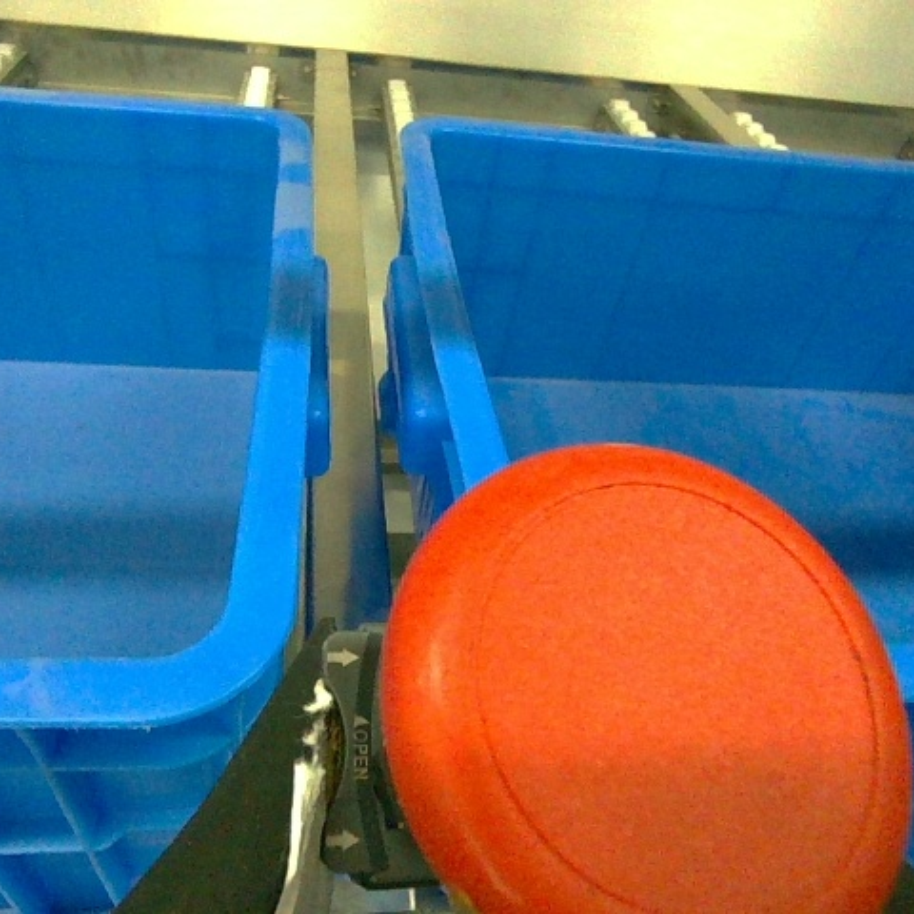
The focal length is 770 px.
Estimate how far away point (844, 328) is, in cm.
49.7
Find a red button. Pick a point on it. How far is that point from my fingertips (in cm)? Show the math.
Where the fingertips would meet: pixel (482, 651), depth ≈ 10.0 cm
Red button: pixel (644, 688), depth ≈ 5.6 cm
Ahead = object depth - fingertip depth = 5.6 - 10.0 = -4.4 cm
Right of the fingertips ≈ 0.8 cm
Down from the fingertips ≈ -0.7 cm
Straight-line distance = √(ahead² + right² + down²) = √((-4.4)² + 0.8² + (-0.7)²) = 4.5 cm
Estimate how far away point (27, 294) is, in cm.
42.1
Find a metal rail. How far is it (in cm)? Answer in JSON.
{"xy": [349, 381], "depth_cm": 45.8}
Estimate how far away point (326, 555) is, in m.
0.367
